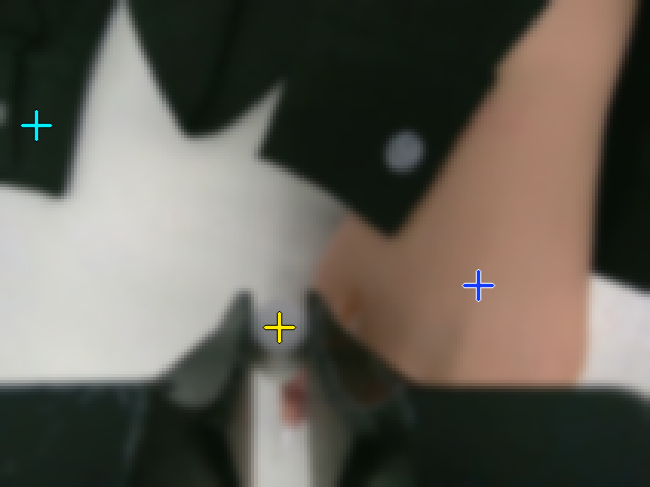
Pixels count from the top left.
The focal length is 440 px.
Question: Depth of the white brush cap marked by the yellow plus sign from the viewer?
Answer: 4.5 inches

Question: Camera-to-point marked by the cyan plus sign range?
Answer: 7.3 inches

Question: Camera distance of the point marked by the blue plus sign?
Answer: 5.0 inches

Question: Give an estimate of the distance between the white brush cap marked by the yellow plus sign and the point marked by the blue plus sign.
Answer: 2.3 inches

